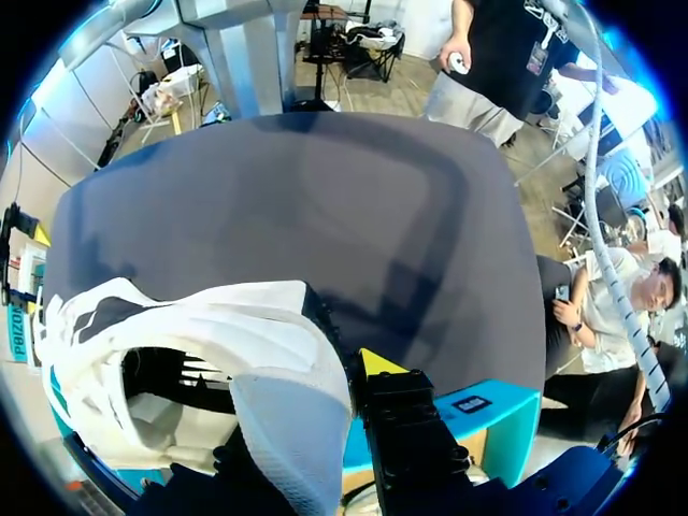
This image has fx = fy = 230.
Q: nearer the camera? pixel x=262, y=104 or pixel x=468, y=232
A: pixel x=468, y=232
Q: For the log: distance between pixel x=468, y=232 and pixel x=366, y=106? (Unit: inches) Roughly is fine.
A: 63
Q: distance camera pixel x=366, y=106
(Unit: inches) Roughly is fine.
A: 59
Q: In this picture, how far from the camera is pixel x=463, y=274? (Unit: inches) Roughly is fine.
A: 16
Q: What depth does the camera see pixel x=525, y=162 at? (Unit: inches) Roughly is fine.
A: 66
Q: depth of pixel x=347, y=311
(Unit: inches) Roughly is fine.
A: 14
